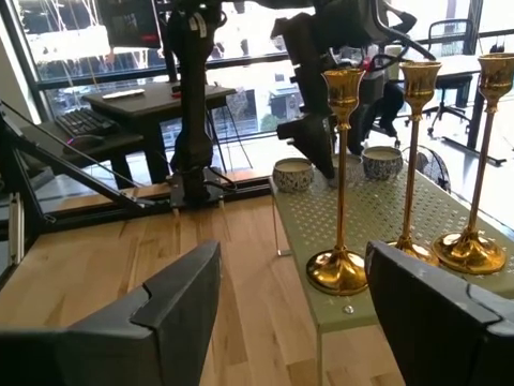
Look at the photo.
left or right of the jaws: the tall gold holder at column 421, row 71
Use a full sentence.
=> Relative to my fingers, the tall gold holder at column 421, row 71 is on my right.
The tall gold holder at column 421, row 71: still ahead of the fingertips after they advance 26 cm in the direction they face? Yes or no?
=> No
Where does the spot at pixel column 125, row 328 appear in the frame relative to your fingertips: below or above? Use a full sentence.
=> In the frame, the spot at pixel column 125, row 328 is below the fingertips.
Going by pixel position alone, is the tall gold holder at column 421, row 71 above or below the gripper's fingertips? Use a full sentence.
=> The tall gold holder at column 421, row 71 appears above the gripper's fingertips in the picture.
